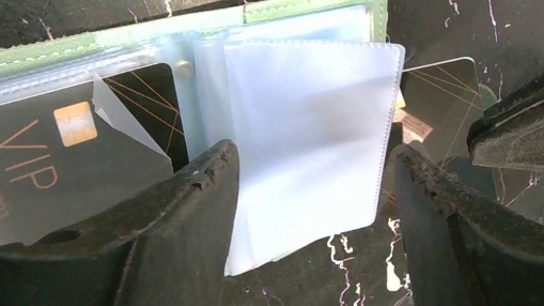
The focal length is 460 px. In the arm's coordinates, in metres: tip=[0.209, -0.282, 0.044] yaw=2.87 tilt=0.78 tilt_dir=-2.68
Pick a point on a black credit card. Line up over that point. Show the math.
Black credit card: at (55, 157)
Where the gripper would land: (295, 137)
Offset right in the image ≈ -0.071 m
Offset up in the image ≈ 0.012 m, ignoring height (the point only appears below the landing spot because of the viewpoint)
Image right, in the arm's axes = (cos(yaw), sin(yaw)) = (cos(2.87), sin(2.87)) = (-0.963, 0.268)
Image up, in the arm's axes = (-sin(yaw), cos(yaw)) = (-0.268, -0.963)
Move = offset right × image right + offset up × image up = -0.071 × (-0.963, 0.268) + 0.012 × (-0.268, -0.963) = (0.065, -0.031) m
Goal = tip + move = (0.209, -0.282) + (0.065, -0.031) = (0.274, -0.313) m
Distance to move = √(0.065² + (-0.031)²) = 0.072 m
Lined up before the move (within 0.02 m)? 0.072 ≥ 0.02, so no
